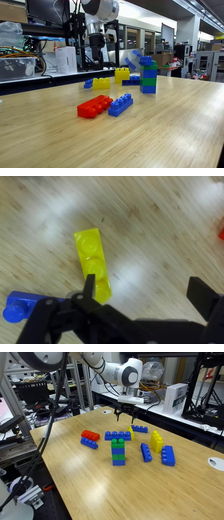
The yellow block @ (90, 248) — depth, in cm? Digits only.
19.3

The point at (140, 309) vs the point at (1, 296), which is nearer the lens?
point at (1, 296)

depth of the point at (206, 211)
Report lengths in cm. Digits only.
26.6

For the point at (140, 222) and the point at (36, 306), how much farther from the camera is the first, in cm? Digits only.
15.0

Can you tell how far the point at (45, 225) is from the camera, in cm? Digits only.
22.8

Give the 3D distance separating the point at (140, 222) and the yellow block @ (90, 248). Report lengths in cm. Digits only.
9.8

